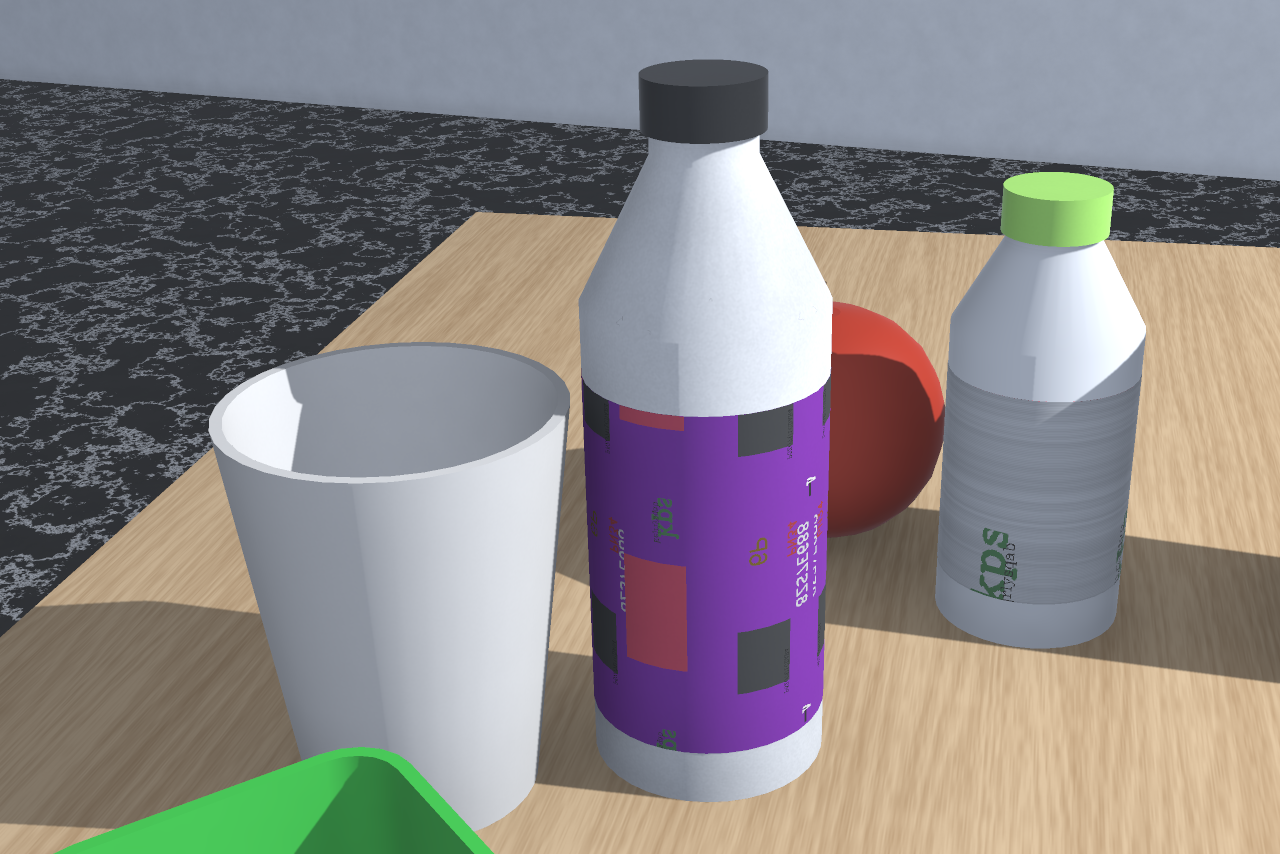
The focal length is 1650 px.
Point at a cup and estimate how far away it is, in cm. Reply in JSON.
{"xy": [408, 559], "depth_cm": 36.9}
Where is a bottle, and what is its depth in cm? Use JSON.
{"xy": [1040, 424], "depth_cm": 46.1}
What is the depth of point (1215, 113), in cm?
355.1
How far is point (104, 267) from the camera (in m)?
3.19
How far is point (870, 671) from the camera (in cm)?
48.1
